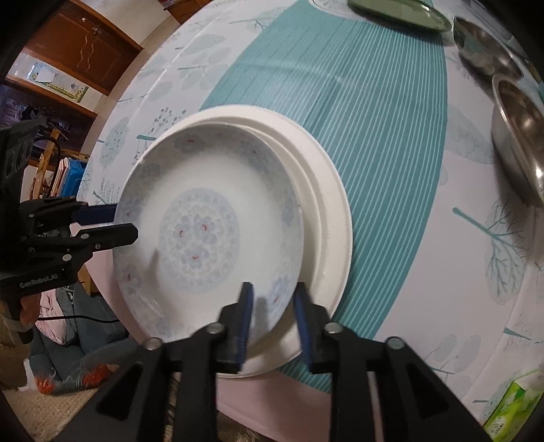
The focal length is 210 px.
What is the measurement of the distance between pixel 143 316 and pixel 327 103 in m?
0.244

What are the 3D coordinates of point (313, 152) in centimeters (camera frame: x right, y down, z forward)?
(2.6, -5.3, 12.5)

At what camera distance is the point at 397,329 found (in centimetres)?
12.0

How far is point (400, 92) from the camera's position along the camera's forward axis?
0.127m

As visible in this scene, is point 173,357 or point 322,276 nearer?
point 173,357

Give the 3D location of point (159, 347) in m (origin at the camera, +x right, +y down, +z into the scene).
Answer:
(-0.044, 0.044, 0.063)

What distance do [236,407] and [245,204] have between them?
0.190 metres

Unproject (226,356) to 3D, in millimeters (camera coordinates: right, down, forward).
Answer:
(-18, 46, 67)

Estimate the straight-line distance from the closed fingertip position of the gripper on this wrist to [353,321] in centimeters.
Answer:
6.1

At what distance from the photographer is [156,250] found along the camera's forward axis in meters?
0.167

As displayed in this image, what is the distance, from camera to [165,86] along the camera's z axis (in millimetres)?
205

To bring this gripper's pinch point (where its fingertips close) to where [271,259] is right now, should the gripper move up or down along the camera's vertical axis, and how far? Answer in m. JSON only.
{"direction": "up", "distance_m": 0.020}

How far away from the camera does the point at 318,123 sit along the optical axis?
0.478 ft

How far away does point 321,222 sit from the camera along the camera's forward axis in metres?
0.123

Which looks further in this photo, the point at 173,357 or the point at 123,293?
the point at 123,293

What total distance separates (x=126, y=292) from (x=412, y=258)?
0.239m

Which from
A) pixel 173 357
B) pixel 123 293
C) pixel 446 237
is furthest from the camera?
pixel 123 293

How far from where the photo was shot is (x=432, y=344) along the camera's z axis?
0.359 ft

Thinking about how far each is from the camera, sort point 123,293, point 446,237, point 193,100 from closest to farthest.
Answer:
point 446,237 → point 123,293 → point 193,100

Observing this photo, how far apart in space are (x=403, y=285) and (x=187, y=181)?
186mm

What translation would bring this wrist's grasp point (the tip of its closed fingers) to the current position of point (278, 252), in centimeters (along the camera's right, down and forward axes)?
(0.2, -2.5, 0.2)

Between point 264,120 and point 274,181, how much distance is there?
0.165ft

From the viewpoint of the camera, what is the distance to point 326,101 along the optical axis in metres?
0.145

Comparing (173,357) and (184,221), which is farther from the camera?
(184,221)

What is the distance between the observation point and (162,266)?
0.540 ft

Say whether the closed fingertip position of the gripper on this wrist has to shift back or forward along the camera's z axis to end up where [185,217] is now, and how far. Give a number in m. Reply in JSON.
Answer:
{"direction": "forward", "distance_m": 0.032}
